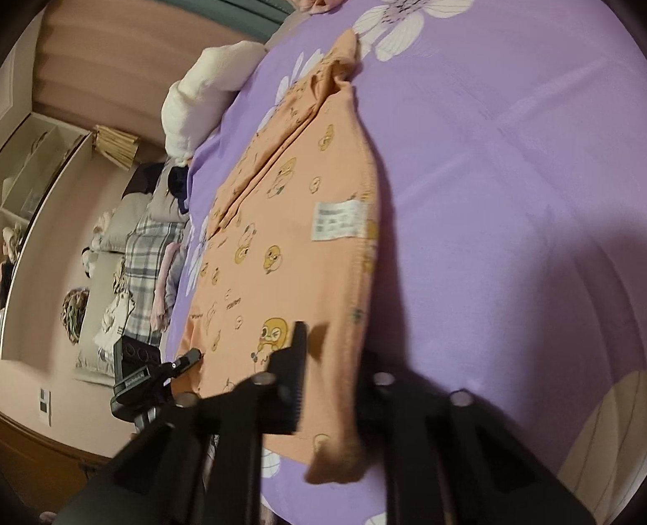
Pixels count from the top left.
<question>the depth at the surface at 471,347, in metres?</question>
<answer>0.069 meters</answer>
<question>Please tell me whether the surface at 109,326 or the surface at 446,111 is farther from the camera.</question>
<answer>the surface at 109,326</answer>
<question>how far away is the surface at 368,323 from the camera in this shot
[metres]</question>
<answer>0.107 meters</answer>
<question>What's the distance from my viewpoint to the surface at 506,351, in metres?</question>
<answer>0.059 meters</answer>
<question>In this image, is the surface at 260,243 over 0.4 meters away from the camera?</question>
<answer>no</answer>
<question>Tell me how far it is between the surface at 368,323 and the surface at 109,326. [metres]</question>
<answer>1.254 meters</answer>
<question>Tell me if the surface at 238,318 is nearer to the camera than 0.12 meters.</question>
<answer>no</answer>
